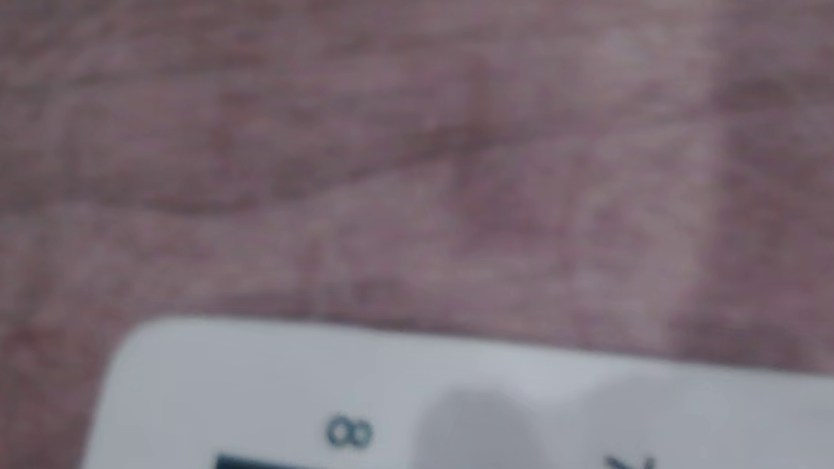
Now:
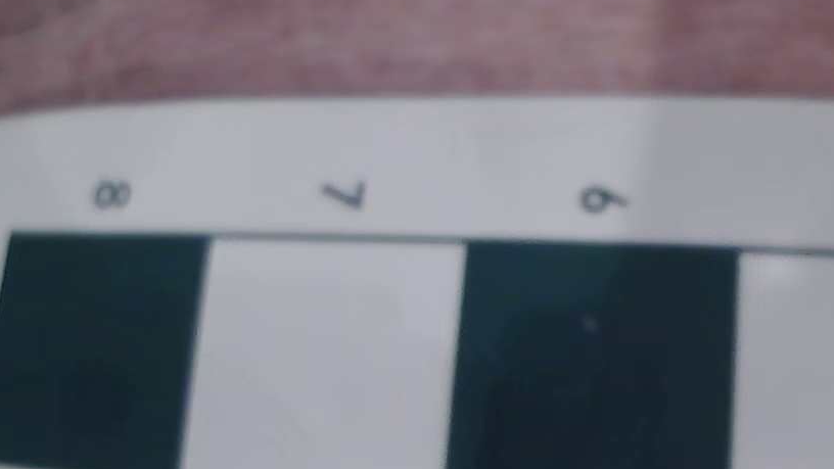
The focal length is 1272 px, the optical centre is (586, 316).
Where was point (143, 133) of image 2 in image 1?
[387, 364]
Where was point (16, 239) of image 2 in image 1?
[225, 465]
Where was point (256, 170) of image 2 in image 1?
[526, 428]
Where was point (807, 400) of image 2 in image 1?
out of view
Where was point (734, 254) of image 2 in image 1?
out of view
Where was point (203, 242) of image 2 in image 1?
out of view
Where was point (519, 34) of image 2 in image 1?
[829, 303]
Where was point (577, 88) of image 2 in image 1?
out of view
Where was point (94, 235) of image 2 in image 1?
out of view
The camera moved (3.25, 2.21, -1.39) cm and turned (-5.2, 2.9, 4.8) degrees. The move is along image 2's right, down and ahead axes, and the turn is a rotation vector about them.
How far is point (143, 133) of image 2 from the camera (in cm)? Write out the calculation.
Match in image 1: (387, 364)
Lens distortion: too large to triangulate
Depth: about 18.2 cm
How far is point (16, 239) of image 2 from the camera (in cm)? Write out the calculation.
Match in image 1: (225, 465)
Lens distortion: too large to triangulate
Depth: about 17.9 cm
